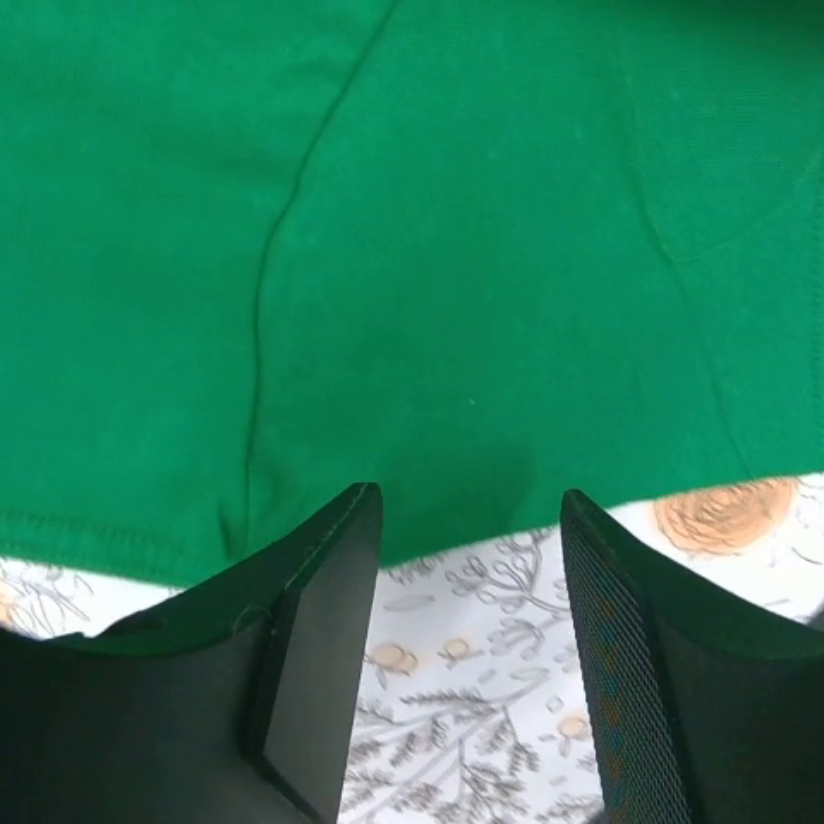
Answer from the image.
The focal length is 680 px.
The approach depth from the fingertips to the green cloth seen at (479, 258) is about 3.8 cm.
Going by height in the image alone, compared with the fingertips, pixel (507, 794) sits lower.
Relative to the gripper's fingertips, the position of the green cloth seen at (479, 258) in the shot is higher.
